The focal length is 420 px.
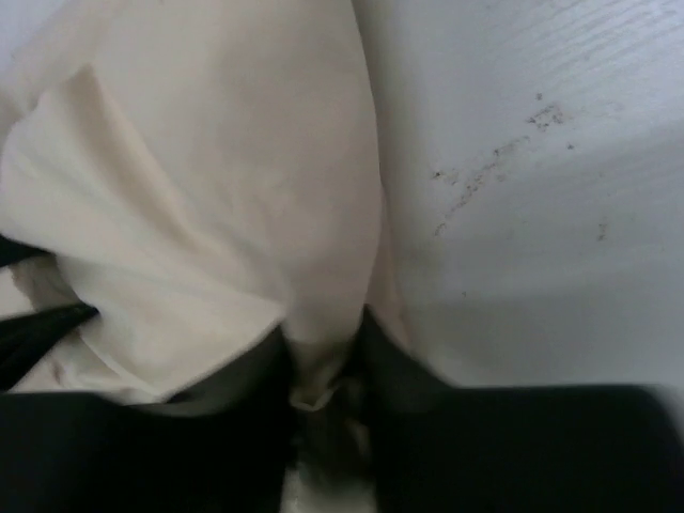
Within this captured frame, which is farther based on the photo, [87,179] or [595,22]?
[87,179]

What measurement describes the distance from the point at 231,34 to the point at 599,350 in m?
0.153

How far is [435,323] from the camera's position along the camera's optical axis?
15.1 centimetres

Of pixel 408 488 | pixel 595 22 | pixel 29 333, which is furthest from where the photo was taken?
pixel 29 333

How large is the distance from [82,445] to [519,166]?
0.119 meters

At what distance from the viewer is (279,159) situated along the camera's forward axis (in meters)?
0.146

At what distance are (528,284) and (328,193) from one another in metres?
0.070

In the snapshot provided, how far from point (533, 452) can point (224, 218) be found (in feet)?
0.479

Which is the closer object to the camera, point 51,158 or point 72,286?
point 51,158

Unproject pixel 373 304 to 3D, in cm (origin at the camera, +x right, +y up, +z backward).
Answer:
(1.1, -1.5, -15.1)

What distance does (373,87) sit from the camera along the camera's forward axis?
13.7 cm

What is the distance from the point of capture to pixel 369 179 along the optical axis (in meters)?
0.140

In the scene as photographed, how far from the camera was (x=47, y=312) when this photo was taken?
259mm

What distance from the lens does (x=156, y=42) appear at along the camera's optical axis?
157 millimetres

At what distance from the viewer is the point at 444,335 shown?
0.150 metres

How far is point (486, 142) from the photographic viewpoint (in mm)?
122

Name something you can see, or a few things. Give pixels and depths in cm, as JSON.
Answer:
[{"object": "trousers", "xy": [214, 192], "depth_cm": 16.0}]

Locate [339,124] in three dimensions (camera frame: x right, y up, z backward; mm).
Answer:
(-1, 45, -137)
